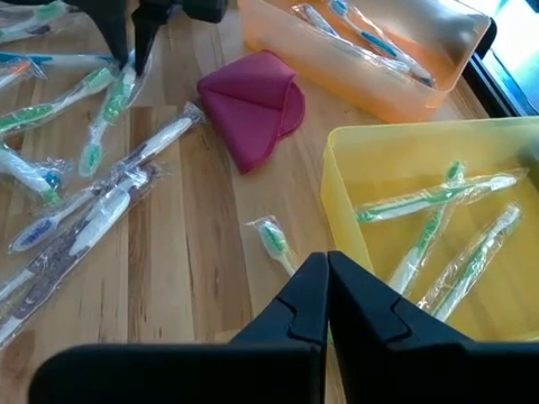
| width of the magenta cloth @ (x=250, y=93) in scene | 4 inches |
